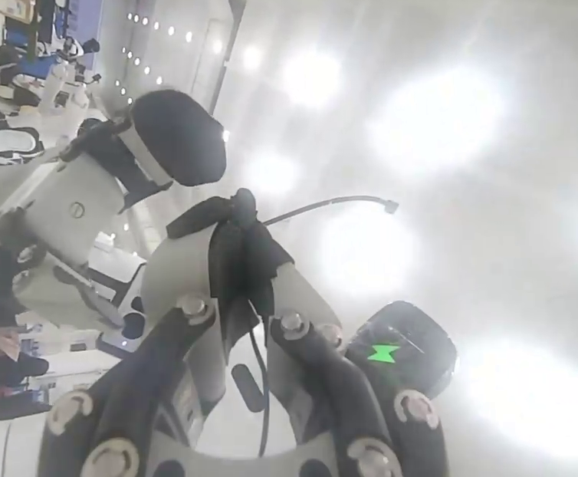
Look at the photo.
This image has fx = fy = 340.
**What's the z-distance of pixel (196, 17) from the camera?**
It's 568.0 cm away.

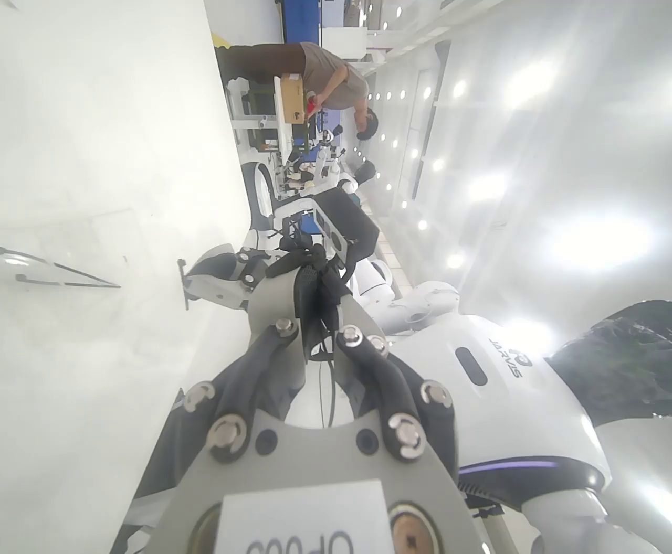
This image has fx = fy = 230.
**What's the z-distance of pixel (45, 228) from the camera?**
It's 19.3 cm away.

